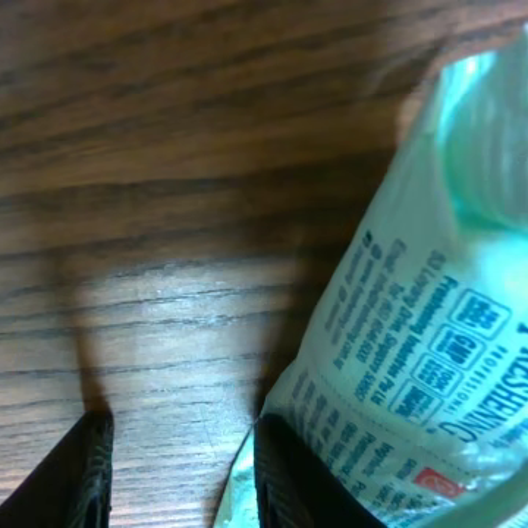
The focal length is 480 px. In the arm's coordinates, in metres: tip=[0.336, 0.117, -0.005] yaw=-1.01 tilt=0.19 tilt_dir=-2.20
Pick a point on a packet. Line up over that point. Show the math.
Packet: at (487, 330)
Going straight down, the gripper lands at: (192, 421)
Gap right in the image: about 0.040 m
Gap up in the image: about 0.039 m
Image right, in the arm's axes = (cos(yaw), sin(yaw)) = (cos(-1.01), sin(-1.01)) = (0.532, -0.847)
Image up, in the arm's axes = (-sin(yaw), cos(yaw)) = (0.847, 0.532)
Move = gap right * image right + gap up * image up = 0.040 * (0.532, -0.847) + 0.039 * (0.847, 0.532) = (0.054, -0.013) m
New position = tip + move = (0.336, 0.117) + (0.054, -0.013) = (0.390, 0.104) m
Distance to move = sqrt(0.054^2 + (-0.013)^2) = 0.056 m
Lined up already (within 0.02 m)? 0.056 >= 0.02, so no
